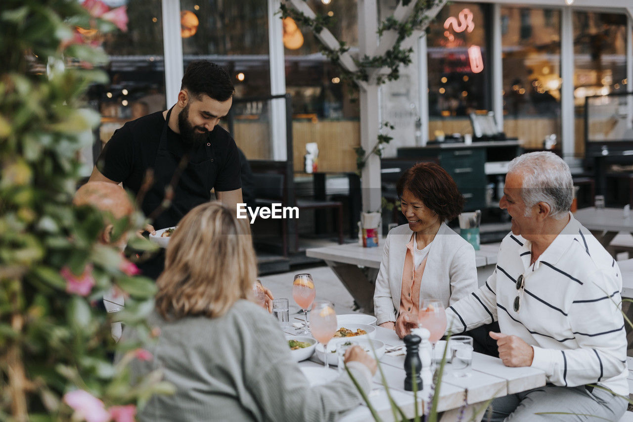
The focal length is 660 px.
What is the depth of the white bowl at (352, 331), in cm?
225.6
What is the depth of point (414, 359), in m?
1.684
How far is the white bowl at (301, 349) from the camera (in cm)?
199.0
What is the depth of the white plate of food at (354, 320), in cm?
242.8
